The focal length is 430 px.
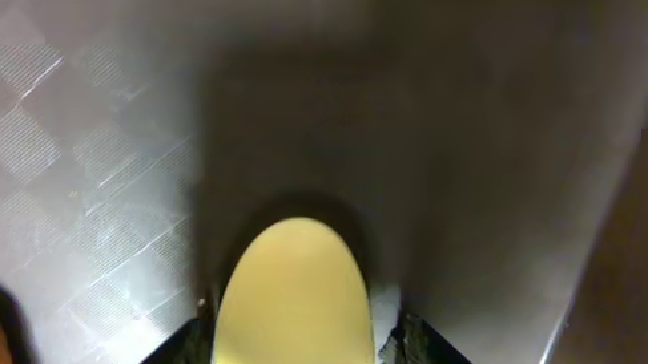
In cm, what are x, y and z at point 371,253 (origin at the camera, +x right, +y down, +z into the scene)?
(1.0, 1.5, 9.0)

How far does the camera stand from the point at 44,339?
0.303 feet

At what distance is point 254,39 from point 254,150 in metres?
0.02

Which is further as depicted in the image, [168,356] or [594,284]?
[594,284]

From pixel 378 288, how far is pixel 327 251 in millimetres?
15

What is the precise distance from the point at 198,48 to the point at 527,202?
0.231 ft

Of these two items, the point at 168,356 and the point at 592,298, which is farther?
the point at 592,298

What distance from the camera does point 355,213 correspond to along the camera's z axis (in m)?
0.09

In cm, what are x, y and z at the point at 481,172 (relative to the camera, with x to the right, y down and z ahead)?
(3.1, -0.2, 8.7)

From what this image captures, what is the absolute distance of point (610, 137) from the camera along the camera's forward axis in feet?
0.28

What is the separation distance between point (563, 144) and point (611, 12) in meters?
0.02

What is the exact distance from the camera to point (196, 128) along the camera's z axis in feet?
0.27

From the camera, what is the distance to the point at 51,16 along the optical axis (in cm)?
7.6

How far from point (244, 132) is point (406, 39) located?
0.03 m

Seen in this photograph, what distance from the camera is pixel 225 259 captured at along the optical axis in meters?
0.09

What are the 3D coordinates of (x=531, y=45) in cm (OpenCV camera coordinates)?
(3.7, -2.5, 8.1)

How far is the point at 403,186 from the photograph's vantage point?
0.09 meters

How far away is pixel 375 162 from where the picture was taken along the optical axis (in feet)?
0.28

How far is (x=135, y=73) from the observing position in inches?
3.11

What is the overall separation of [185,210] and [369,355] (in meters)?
0.05
